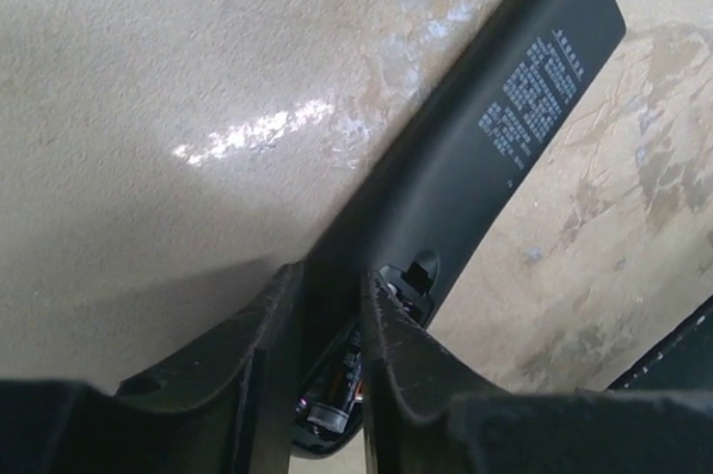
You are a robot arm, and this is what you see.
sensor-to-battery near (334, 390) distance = 15.1cm
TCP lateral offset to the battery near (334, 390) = Right: 0.1cm
